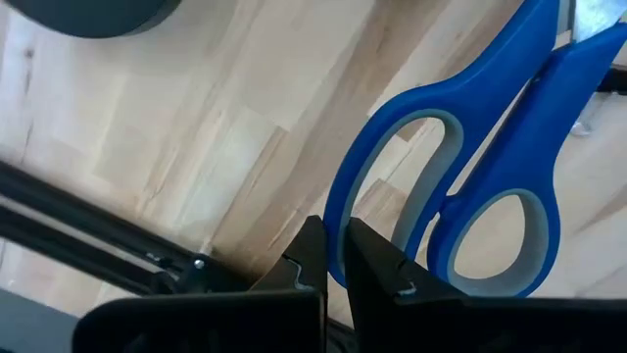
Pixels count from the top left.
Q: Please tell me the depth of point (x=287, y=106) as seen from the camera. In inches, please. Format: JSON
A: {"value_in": 10.2}
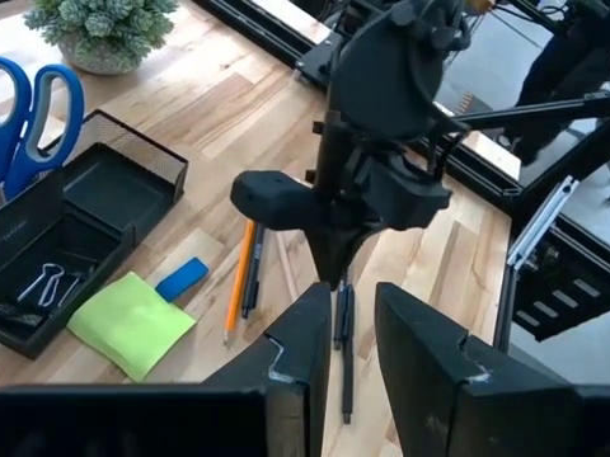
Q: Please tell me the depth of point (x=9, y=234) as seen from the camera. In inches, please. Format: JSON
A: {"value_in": 12.1}
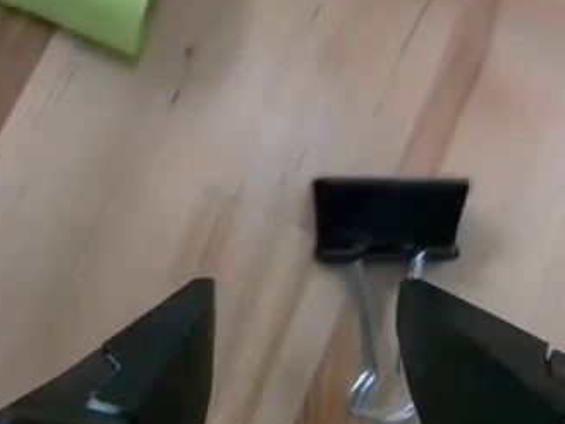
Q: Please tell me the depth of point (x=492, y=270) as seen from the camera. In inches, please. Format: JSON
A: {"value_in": 5.3}
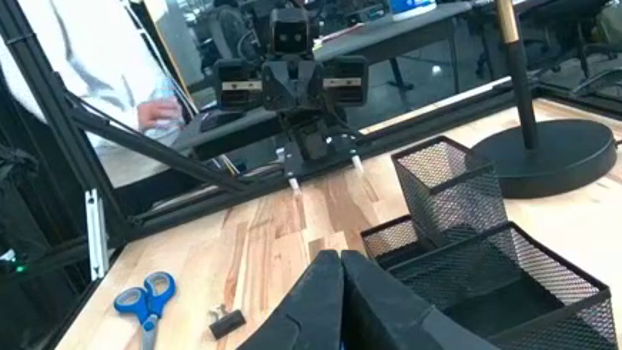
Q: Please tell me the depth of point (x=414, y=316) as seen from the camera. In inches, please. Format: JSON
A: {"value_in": 2.8}
